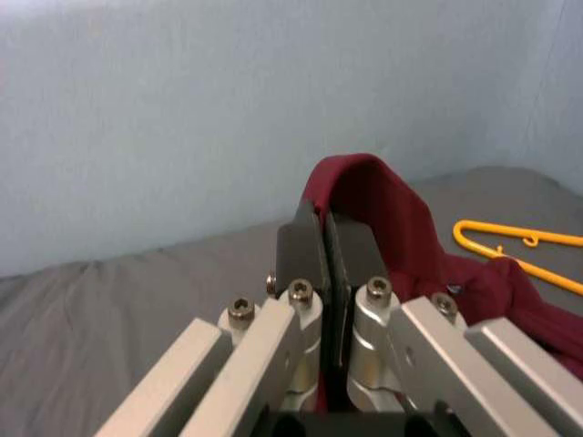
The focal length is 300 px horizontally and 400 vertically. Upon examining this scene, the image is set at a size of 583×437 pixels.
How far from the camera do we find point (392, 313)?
8.5 centimetres

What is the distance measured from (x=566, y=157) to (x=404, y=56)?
360mm

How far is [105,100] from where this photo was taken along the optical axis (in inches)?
18.94

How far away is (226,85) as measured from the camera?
0.505 m

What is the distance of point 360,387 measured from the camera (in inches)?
3.99

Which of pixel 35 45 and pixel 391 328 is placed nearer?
pixel 391 328

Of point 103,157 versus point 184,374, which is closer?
point 184,374

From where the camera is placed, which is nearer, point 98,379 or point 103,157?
point 98,379

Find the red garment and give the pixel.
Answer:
(383, 204)

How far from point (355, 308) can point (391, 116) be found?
21.64 inches

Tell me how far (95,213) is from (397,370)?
0.619 m

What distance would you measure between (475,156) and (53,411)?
0.821 meters

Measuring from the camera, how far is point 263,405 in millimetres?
67

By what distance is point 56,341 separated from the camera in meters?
0.419

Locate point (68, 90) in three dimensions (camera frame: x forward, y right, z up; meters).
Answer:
(0.464, -0.349, 0.153)

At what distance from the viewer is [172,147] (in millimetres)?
533

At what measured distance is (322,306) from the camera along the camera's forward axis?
0.101 meters

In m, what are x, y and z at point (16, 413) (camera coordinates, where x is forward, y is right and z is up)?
(0.356, -0.329, -0.176)
